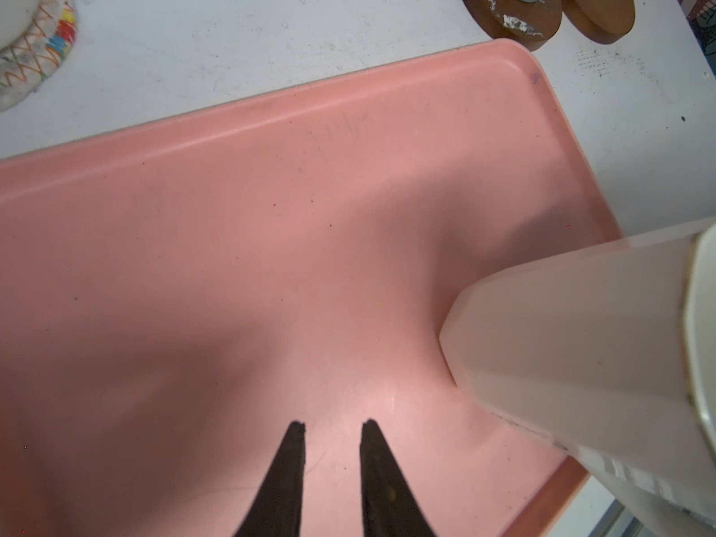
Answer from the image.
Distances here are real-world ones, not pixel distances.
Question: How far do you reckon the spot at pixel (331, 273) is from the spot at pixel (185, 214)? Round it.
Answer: about 3 in

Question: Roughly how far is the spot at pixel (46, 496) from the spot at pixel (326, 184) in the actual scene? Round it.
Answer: about 7 in

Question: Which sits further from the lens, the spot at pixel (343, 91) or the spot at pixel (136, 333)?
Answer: the spot at pixel (343, 91)

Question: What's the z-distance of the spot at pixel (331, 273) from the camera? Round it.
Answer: about 7 in

